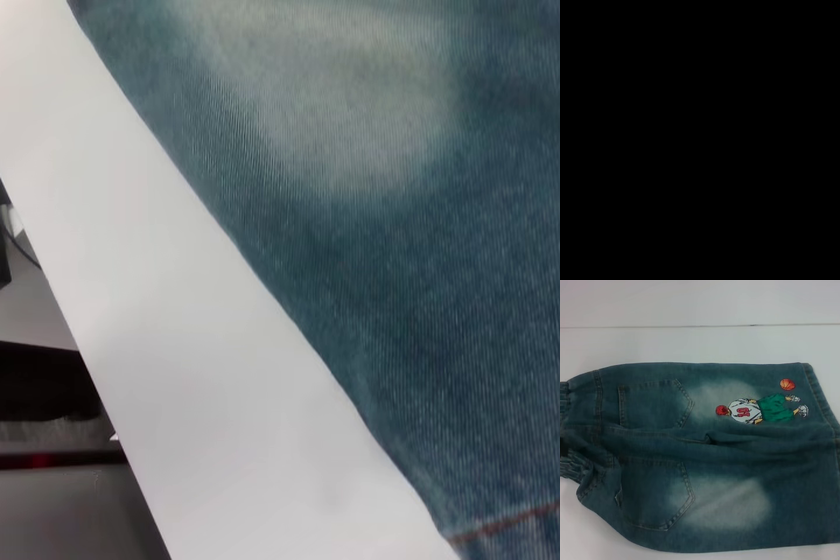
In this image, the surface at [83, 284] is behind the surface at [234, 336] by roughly 5 cm.
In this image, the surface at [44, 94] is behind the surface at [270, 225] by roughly 10 cm.
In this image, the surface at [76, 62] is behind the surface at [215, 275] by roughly 7 cm.
